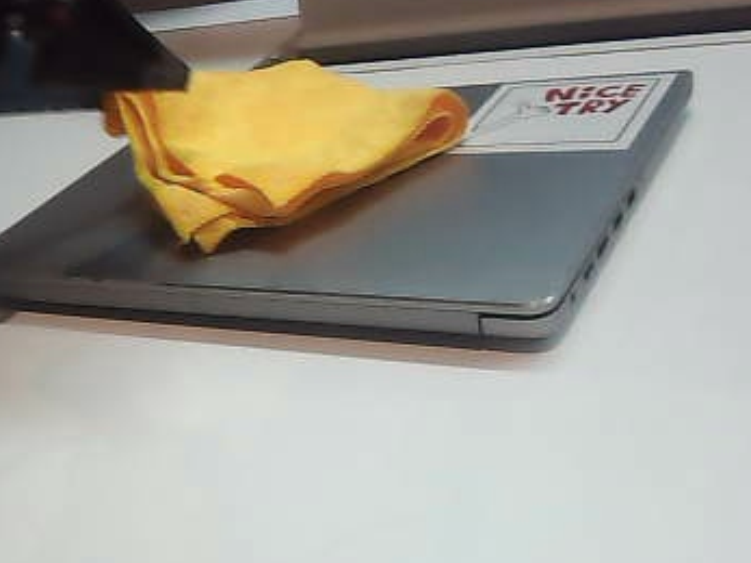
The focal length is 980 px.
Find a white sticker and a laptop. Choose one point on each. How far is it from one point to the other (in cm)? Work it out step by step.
White sticker: pixel (559, 113), depth ≈ 48.5 cm
Laptop: pixel (481, 245), depth ≈ 39.5 cm
Offset across the image ≈ 9.8 cm
Depth offset = 48.5 - 39.5 = 9.0 cm
Distance = √(offset across the image² + depth offset²) = √(9.8² + 9.0²) = 13.3 cm
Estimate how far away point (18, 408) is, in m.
0.426
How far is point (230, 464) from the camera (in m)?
0.355
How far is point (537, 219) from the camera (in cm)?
40.1
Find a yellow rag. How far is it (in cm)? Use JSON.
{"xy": [249, 148], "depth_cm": 47.6}
